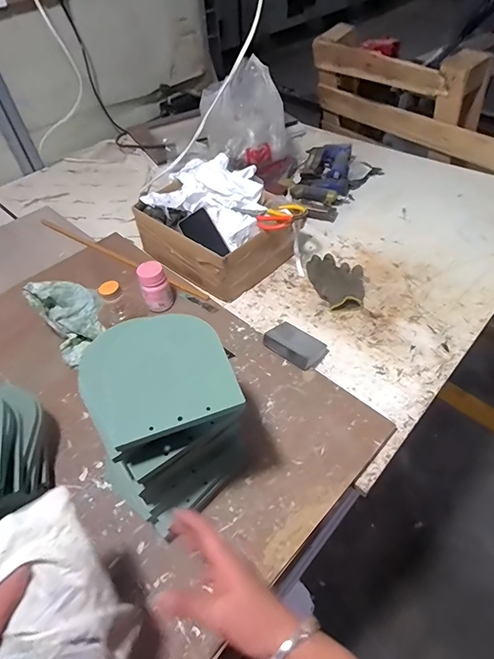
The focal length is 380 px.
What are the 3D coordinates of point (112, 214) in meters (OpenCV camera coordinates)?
(-0.410, -0.350, 1.172)

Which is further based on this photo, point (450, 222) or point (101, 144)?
point (101, 144)

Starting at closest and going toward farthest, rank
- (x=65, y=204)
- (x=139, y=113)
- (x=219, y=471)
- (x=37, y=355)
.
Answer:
1. (x=219, y=471)
2. (x=37, y=355)
3. (x=65, y=204)
4. (x=139, y=113)

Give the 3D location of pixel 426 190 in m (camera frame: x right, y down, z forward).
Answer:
(0.515, -0.399, 1.101)

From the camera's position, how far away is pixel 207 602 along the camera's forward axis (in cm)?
32.1

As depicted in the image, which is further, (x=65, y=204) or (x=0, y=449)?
(x=65, y=204)

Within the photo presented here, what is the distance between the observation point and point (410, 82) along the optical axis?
48.06 inches

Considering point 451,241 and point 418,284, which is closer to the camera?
point 418,284

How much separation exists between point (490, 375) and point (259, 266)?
1330 mm

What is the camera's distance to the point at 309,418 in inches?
24.65

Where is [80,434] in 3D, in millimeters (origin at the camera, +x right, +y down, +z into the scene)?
(-275, 174, 635)

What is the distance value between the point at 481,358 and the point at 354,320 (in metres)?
1.151

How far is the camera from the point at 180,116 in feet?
4.766

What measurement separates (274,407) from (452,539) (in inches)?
49.71

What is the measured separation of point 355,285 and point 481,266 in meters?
0.307

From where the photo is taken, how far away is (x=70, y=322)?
29.19 inches

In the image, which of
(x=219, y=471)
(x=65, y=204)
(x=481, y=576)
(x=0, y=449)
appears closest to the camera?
(x=0, y=449)

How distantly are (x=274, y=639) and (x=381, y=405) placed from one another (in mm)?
415

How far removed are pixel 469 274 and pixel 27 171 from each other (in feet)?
4.721

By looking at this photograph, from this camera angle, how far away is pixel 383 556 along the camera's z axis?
1.218 meters

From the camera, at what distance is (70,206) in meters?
1.184

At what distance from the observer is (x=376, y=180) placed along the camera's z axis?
1163 millimetres

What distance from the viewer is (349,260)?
2.992ft
